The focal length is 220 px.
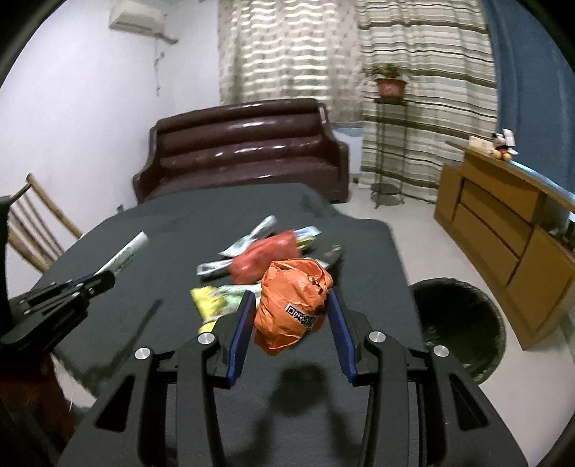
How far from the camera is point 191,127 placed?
6.041 ft

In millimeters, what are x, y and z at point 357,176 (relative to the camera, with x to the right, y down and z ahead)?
(729, -719, 2287)

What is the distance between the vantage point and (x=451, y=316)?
1.142 ft

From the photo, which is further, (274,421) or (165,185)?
(165,185)

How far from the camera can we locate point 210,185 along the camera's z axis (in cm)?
157.5

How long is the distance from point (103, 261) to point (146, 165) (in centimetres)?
180.3

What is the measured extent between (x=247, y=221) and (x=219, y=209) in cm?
13.1

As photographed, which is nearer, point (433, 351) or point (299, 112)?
point (433, 351)

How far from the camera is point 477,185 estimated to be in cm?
92.1

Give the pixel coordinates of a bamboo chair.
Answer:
(32, 223)

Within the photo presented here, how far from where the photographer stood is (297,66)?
1.738 m

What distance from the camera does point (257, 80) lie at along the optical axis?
1.870 metres

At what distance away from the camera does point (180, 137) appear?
1.835 meters

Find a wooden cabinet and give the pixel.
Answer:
(503,230)

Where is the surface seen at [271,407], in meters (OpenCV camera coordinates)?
(-0.015, 0.130, 0.137)

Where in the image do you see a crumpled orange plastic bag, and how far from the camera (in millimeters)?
[293,305], 106 millimeters

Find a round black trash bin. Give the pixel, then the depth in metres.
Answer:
(460, 320), 0.328 metres

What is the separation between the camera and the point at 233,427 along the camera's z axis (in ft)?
0.393

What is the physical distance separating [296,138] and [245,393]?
222.3 cm

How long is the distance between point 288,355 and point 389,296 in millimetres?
129

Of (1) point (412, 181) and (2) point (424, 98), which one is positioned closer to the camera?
(2) point (424, 98)
